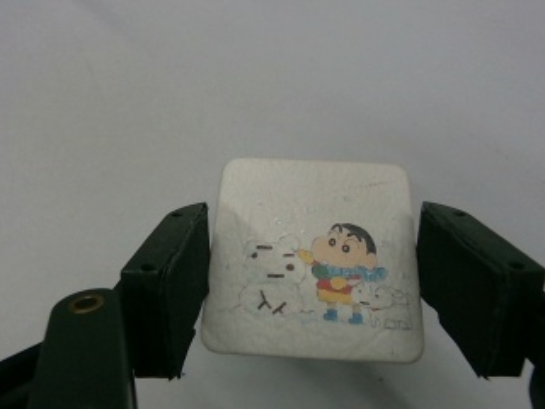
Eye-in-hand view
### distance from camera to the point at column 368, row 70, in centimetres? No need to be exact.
Approx. 20 cm

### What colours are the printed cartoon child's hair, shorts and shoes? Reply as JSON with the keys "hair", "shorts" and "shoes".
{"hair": "black", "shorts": "yellow", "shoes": "blue"}

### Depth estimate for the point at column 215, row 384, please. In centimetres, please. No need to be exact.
Approx. 13 cm

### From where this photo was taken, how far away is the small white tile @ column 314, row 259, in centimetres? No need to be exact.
Approx. 9 cm

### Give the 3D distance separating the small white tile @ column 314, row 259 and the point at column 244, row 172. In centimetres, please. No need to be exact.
Approx. 3 cm

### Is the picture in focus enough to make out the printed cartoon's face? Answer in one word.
Yes

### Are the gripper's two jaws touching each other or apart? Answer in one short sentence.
The two jaws are apart, one on each side of the white square.

